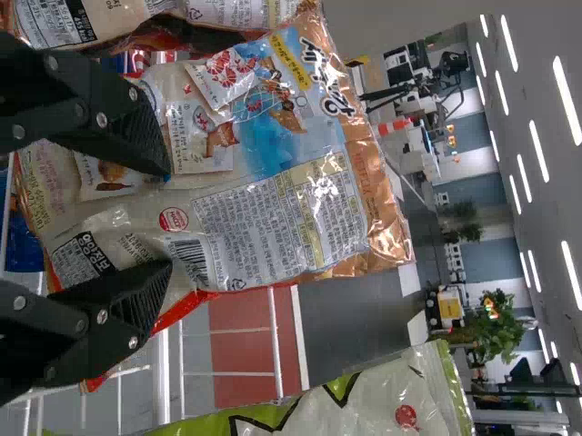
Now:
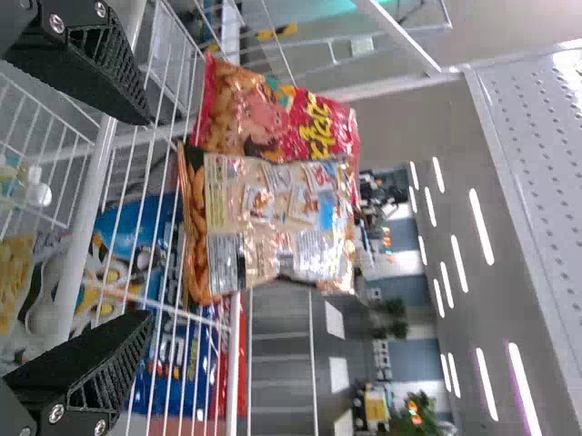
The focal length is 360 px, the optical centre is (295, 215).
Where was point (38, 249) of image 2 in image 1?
out of view
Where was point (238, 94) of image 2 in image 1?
out of view
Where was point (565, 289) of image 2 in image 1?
out of view
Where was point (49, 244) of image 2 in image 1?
out of view
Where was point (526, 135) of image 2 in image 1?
out of view
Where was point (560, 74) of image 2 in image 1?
out of view
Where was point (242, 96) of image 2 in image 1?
out of view
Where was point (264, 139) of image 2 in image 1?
out of view
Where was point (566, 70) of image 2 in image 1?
out of view
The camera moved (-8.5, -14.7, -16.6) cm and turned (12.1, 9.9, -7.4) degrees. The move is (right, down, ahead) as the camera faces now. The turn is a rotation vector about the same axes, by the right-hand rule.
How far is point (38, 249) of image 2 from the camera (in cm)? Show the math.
Same point in image 1: out of view, so can't triangulate
Depth by eye ~ 43.3 cm
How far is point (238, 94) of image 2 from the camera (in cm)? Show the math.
Same point in image 1: out of view, so can't triangulate
Depth by eye ~ 45.6 cm
